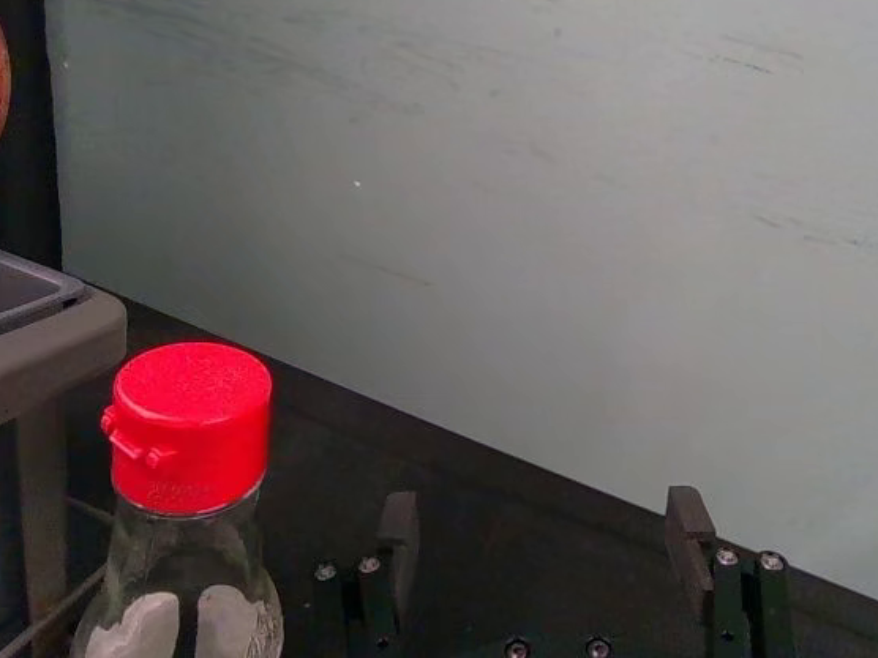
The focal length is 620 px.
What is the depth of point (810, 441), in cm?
63.8
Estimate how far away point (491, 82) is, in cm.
61.0
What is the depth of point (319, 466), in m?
0.348
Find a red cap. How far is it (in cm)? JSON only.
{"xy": [187, 420], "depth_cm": 11.1}
